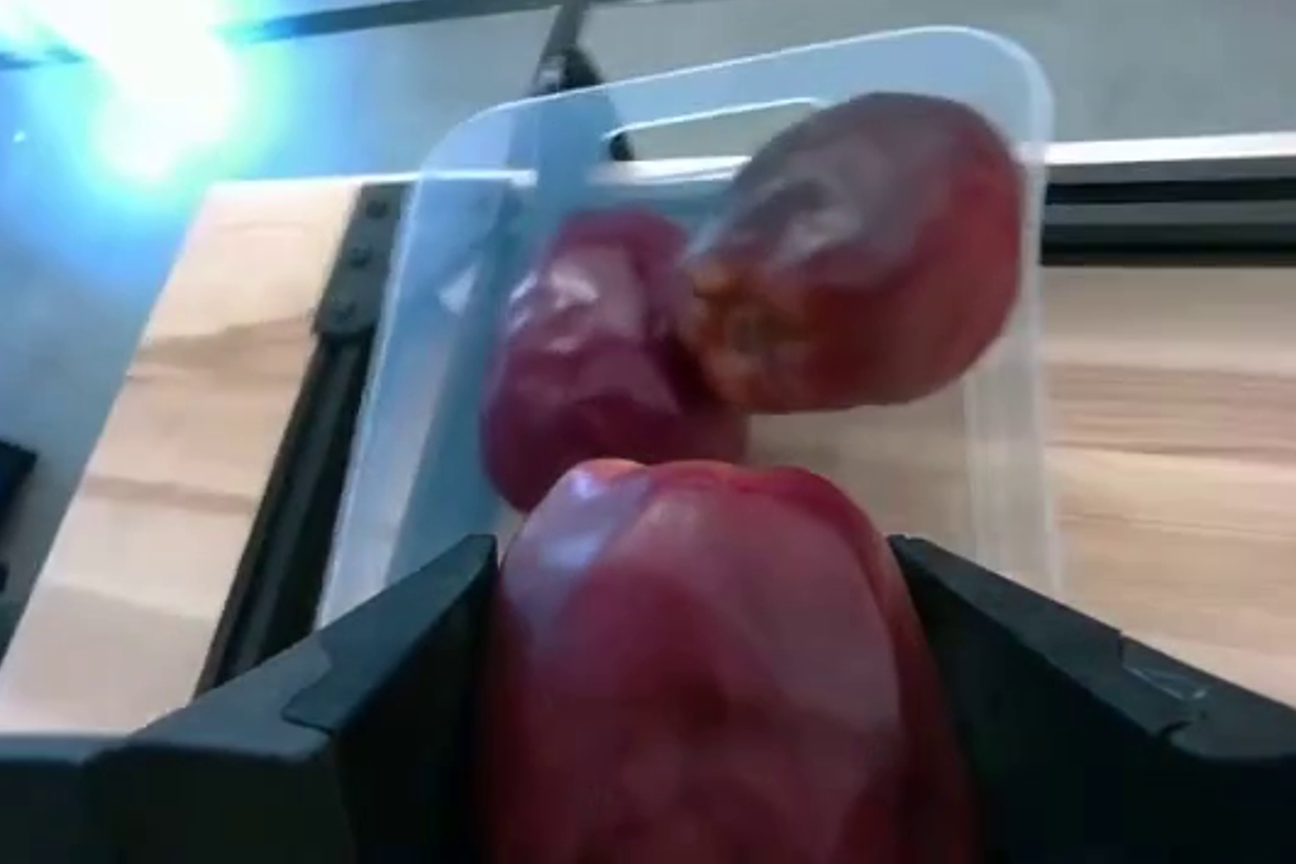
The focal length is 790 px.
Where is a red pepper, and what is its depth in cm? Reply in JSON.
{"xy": [716, 716], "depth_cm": 7.5}
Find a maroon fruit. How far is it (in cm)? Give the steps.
Location: (845, 294)
Endpoints: (689, 252), (1021, 252)
Apparent size = 1021 − 689 = 332 px
Real size ≈ 6.4 cm
Depth = focal length × real size / apparent size = 790 × 6.4 / 332 = 15.2 cm
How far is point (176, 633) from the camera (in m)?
0.28
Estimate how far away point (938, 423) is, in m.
0.21
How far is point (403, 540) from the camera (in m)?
0.25
